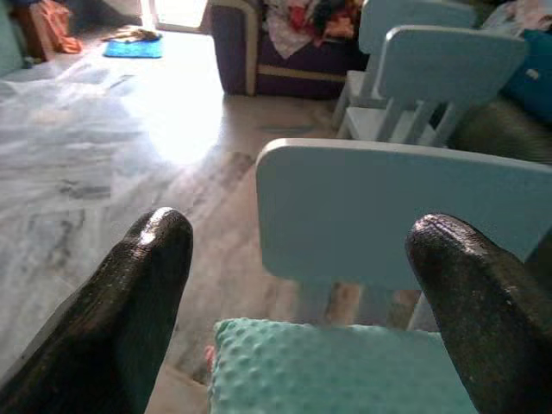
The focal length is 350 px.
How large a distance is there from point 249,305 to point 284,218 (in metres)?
0.628

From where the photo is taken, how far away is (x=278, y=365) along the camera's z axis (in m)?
0.401

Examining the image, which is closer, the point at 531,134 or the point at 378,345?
the point at 378,345

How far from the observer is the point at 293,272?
485 mm

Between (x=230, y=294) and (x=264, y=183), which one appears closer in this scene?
(x=264, y=183)

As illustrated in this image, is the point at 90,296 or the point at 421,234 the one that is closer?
the point at 90,296

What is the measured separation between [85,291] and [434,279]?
7.9 cm

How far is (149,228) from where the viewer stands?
3.38 inches

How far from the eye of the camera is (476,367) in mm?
74

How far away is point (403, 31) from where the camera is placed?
2.856ft

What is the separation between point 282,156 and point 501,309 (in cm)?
34.7

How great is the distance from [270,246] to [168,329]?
14.74 inches

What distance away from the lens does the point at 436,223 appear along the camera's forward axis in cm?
9.3

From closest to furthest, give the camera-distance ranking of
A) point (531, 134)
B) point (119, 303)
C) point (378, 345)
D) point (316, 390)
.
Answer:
point (119, 303) → point (316, 390) → point (378, 345) → point (531, 134)

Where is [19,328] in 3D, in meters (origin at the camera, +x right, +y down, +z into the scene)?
(-0.659, 0.302, 0.888)

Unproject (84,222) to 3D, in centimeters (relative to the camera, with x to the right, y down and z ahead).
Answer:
(-65.2, 4.8, 117.3)

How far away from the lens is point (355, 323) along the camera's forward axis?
0.549 metres

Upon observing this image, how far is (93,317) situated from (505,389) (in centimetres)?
7.5

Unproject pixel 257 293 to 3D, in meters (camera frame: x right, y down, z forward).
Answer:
(-0.067, 0.250, 1.035)

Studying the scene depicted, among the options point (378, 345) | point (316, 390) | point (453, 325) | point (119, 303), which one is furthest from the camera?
point (378, 345)

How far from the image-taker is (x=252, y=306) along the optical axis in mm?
1001

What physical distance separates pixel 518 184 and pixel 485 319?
42.8 centimetres

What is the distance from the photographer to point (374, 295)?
517 mm
